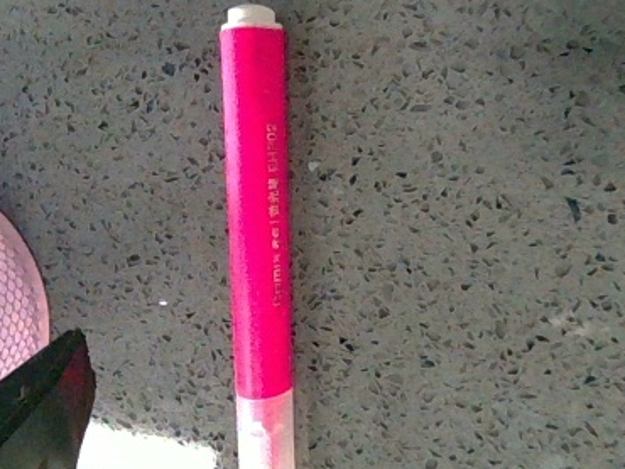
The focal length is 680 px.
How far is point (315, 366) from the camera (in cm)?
18.0
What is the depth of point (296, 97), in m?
0.172
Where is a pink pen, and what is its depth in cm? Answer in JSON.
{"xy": [252, 34], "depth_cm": 15.9}
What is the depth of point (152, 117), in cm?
18.5
